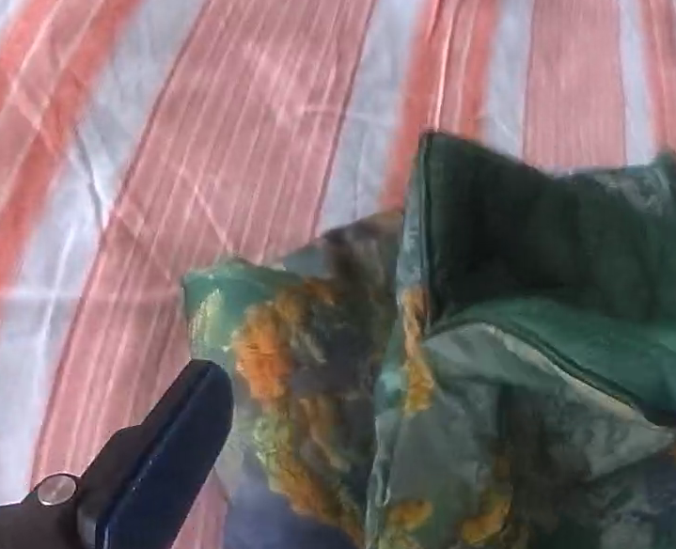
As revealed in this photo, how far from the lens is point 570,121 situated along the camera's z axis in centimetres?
30.4

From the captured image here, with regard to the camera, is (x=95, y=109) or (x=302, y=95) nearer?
(x=95, y=109)

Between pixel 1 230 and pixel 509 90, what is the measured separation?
0.25m

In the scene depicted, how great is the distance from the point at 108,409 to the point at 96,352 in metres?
0.02

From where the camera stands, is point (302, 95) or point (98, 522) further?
point (302, 95)

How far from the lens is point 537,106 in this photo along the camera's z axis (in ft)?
0.97

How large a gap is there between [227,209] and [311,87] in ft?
0.22

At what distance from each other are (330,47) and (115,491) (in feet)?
0.73

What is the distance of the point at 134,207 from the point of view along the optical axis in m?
0.20

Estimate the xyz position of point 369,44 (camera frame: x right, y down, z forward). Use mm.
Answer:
(13, -107, 259)

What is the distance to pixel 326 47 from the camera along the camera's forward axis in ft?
0.82

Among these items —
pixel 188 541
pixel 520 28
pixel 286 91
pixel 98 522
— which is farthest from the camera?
pixel 520 28

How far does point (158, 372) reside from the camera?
0.623ft

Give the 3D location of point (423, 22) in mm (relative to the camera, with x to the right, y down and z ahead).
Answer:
(41, -129, 277)

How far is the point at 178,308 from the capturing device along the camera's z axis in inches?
7.82

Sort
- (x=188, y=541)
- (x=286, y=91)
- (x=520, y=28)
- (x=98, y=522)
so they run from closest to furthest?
1. (x=98, y=522)
2. (x=188, y=541)
3. (x=286, y=91)
4. (x=520, y=28)

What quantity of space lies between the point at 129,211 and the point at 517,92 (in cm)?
20.9

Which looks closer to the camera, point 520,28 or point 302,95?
point 302,95

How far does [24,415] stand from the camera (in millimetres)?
168

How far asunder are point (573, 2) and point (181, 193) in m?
0.30

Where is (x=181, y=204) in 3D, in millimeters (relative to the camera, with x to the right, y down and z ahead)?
(-58, -24, 208)

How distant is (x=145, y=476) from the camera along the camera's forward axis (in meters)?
0.08

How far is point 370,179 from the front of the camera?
23.9cm
